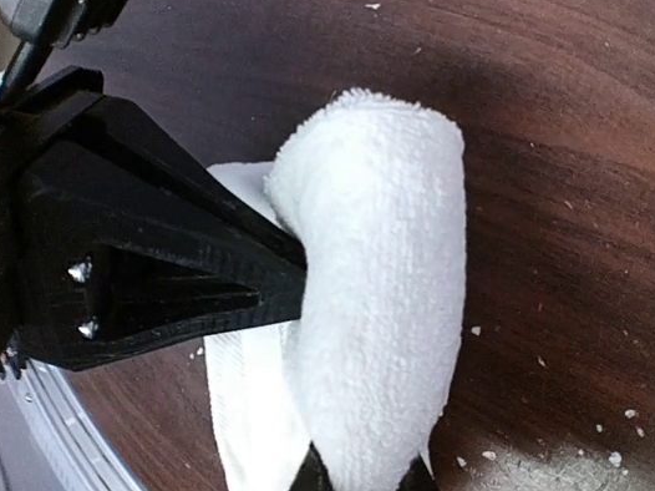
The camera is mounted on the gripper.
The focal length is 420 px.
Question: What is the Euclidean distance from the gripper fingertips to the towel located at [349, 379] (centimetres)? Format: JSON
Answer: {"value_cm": 2.9}

